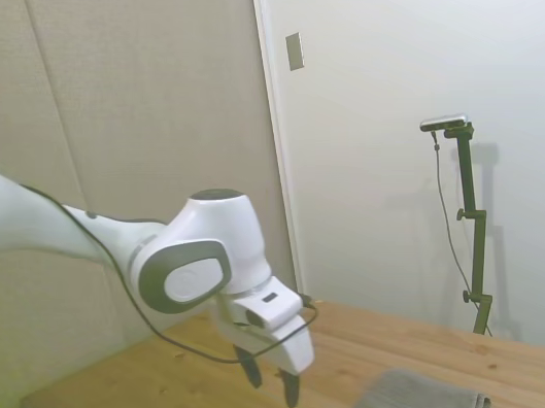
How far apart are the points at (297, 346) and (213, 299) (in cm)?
17.5
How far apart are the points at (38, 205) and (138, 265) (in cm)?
12.4
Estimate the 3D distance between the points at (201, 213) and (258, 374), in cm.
32.2
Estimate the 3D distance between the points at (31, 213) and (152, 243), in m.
0.125
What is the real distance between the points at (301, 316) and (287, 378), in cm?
10.6
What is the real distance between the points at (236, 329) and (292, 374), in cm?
10.9
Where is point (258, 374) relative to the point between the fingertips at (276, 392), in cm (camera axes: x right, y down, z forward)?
-3.3, -2.2, 2.0
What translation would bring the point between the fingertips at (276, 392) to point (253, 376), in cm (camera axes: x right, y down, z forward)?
-3.9, -2.1, 1.3
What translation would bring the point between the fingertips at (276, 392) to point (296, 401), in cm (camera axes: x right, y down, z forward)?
3.4, 0.2, -3.4
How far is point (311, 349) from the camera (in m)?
0.557
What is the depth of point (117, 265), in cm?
53.8
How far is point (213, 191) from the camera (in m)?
0.534
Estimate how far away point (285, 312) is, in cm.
52.9
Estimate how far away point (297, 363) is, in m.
0.539
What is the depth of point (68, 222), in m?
0.489
